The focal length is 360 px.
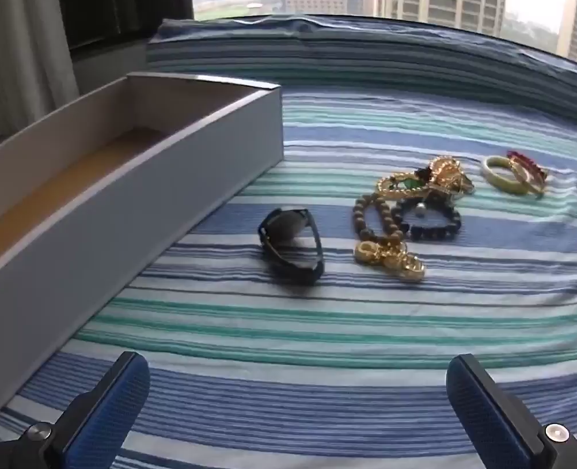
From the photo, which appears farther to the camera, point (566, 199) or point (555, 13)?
point (555, 13)

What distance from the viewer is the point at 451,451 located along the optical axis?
0.583 feet

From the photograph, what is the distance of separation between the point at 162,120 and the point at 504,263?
19.18 inches

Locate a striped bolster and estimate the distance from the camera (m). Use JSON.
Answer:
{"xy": [386, 57], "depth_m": 0.633}

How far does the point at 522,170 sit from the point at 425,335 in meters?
0.322

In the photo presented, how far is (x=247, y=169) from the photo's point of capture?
1.270ft

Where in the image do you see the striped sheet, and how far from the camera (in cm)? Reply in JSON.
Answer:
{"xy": [299, 334], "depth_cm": 25.5}

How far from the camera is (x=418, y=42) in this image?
0.607m

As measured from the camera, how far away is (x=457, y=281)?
28.5cm

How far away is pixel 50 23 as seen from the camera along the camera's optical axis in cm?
57.4

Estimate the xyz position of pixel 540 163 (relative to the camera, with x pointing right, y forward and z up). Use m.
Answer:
(0.394, 0.448, 0.118)

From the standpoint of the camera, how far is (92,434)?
6.7 centimetres

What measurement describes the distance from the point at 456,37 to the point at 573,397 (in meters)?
0.706

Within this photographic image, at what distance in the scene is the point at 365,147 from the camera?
46.8cm

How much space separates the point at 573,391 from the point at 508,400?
22.0cm

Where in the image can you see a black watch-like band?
(292, 245)

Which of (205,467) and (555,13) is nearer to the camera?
(205,467)

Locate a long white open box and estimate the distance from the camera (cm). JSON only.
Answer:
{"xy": [68, 231], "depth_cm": 22.4}

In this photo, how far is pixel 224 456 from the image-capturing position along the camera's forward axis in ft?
0.609

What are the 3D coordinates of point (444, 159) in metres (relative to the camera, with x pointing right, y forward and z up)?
(0.210, 0.439, 0.103)

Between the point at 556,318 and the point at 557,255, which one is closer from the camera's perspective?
the point at 556,318
